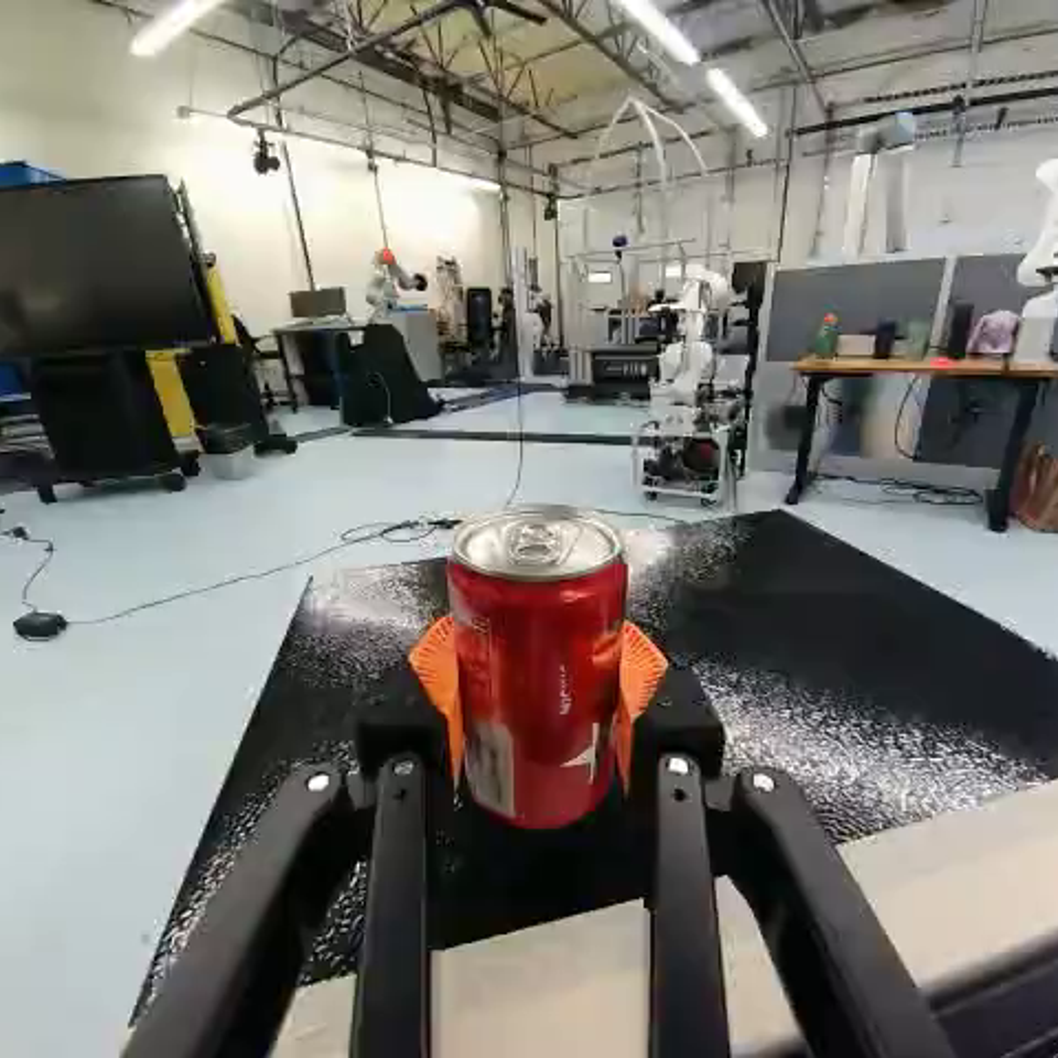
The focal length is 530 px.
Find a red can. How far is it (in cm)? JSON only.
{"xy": [556, 651], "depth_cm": 16.3}
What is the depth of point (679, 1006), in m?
0.081
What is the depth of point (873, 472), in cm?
314.5
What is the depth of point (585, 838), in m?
0.236
